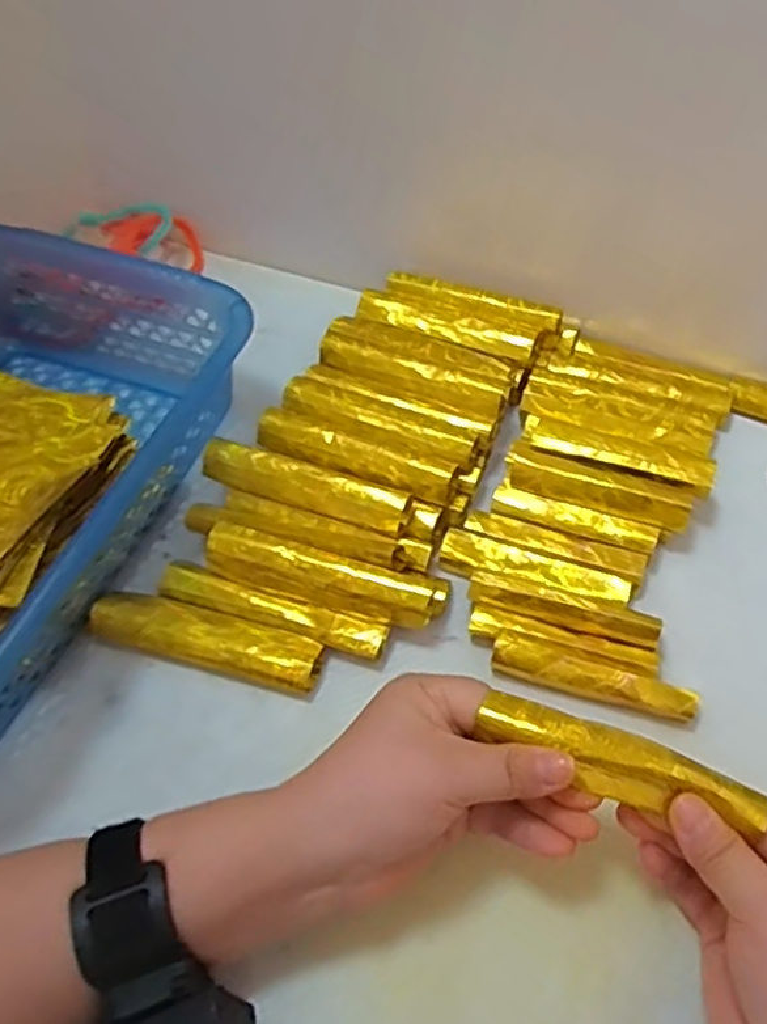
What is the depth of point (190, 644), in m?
0.449
